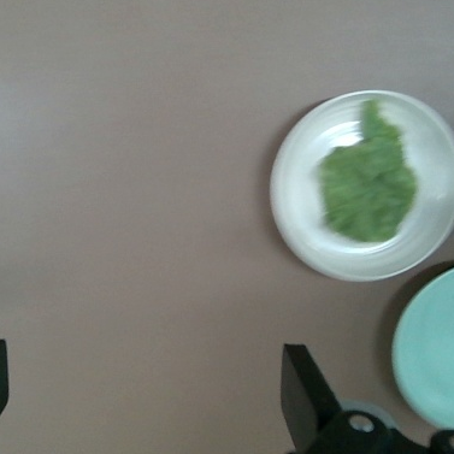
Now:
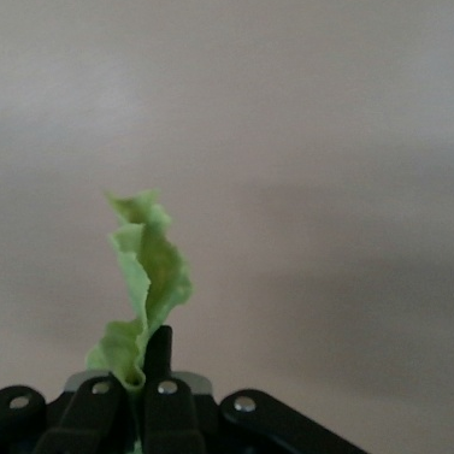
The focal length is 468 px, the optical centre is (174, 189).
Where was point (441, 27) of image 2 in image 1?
[184, 5]
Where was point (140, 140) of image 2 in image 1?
[12, 112]
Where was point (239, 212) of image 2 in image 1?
[88, 146]
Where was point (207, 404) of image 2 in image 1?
on the gripper
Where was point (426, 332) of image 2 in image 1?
[222, 197]
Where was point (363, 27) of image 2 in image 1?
[138, 13]
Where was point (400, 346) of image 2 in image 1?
[209, 209]
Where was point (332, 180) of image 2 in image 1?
[142, 112]
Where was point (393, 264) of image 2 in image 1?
[192, 158]
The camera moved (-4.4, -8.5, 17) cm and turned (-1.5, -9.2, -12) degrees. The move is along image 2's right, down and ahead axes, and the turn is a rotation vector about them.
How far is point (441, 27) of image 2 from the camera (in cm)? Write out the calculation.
Same point in image 1: (184, 5)
Lens distortion: small
Without the rotation = (184, 5) rotated by (1.5, 9.2, 12) degrees = (301, 1)
Disparity in x = 301 - 441 = -140 px
Pixels from centre = 301 - 174 = 127 px
Depth = (focal length * move right - pixels from centre * move ahead) / disparity = (468 * (-4.4) - 127 * 17) / (-140) = (-2059.2 - 2159) / (-140) = -4218.2 / (-140) = 30.1 cm
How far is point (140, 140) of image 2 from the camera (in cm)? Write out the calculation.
Same point in image 1: (12, 112)
Lens distortion: small
Without the rotation = (12, 112) rotated by (1.5, 9.2, 12) degrees = (111, 79)
Disparity in y = 79 - 140 = -61 px
Pixels from centre = 79 - 189 = -110 px
Depth = (focal length * move down - pixels from centre * move ahead) / disparity = (468 * (-8.5) - (-110) * 17) / (-61) = (-3978 - (-1870)) / (-61) = -2108 / (-61) = 34.6 cm
